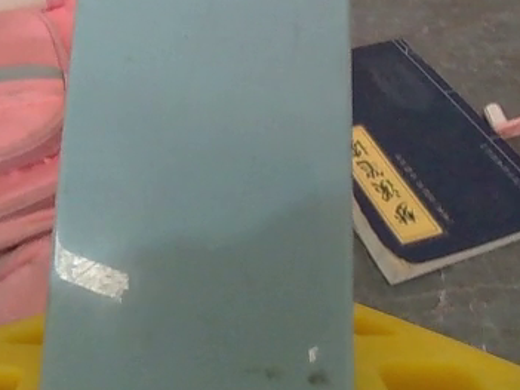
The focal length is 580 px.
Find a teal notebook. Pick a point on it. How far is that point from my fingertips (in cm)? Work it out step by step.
Where the fingertips would meet: pixel (196, 327), depth ≈ 9.3 cm
Teal notebook: pixel (203, 55), depth ≈ 6.7 cm
Ahead = object depth − fingertip depth = 6.7 − 9.3 = -2.6 cm
Right of the fingertips ≈ 0.1 cm
Down from the fingertips ≈ -4.1 cm
Distance = √(ahead² + right² + down²) = √((-2.6)² + 0.1² + (-4.1)²) = 4.9 cm
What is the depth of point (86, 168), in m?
0.07
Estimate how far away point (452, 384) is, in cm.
7.0
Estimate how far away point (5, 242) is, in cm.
28.1
